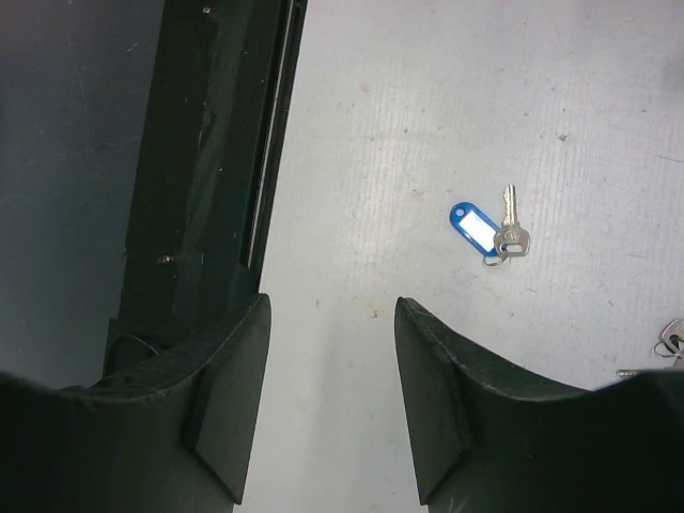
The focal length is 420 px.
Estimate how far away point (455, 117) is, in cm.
32.5
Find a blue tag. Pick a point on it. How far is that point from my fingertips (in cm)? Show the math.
Where the fingertips would meet: pixel (331, 308), depth ≈ 14.9 cm
Blue tag: pixel (468, 219), depth ≈ 31.6 cm
Ahead = object depth − fingertip depth = 31.6 − 14.9 = 16.7 cm
Right of the fingertips ≈ 10.0 cm
Down from the fingertips ≈ -4.5 cm
Total distance = √(ahead² + right² + down²) = √(16.7² + 10.0² + (-4.5)²) = 20.0 cm
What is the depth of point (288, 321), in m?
0.361
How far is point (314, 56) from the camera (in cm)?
36.7
